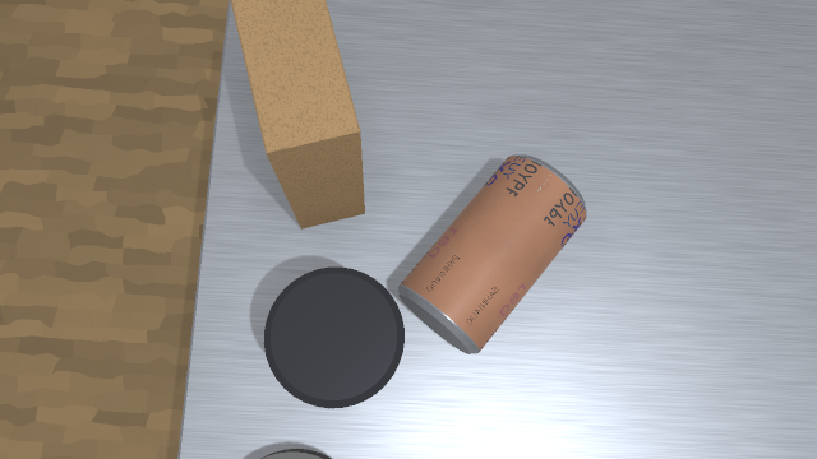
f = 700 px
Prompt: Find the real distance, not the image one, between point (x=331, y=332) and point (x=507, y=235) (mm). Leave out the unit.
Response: 128

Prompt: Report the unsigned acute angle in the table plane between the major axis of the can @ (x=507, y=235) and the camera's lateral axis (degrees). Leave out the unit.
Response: 50

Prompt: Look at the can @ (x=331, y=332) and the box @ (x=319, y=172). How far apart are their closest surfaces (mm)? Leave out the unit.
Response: 50

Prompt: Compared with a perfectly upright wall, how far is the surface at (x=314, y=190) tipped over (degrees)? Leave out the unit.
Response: 0

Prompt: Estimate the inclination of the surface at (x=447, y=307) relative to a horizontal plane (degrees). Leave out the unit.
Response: 2

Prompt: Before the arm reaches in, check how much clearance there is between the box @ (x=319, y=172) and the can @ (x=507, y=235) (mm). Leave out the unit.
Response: 53

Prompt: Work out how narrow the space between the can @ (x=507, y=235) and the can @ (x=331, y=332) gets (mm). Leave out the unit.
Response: 11

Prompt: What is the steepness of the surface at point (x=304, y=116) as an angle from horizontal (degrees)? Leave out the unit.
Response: 0

